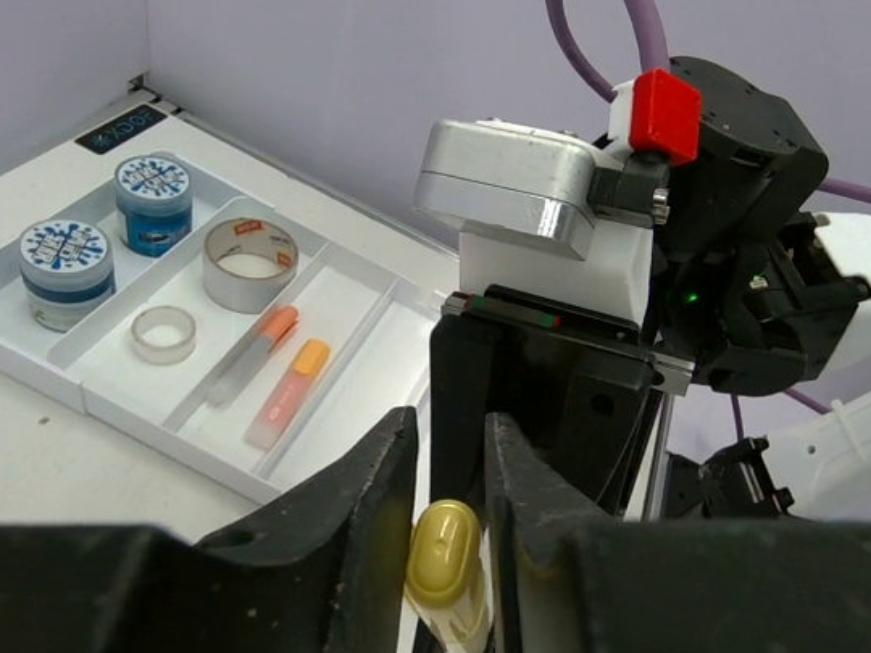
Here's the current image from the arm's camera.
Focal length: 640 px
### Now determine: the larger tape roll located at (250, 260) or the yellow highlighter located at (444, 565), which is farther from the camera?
The larger tape roll.

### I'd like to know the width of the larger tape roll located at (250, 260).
0.080 m.

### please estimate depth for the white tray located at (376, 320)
0.640 m.

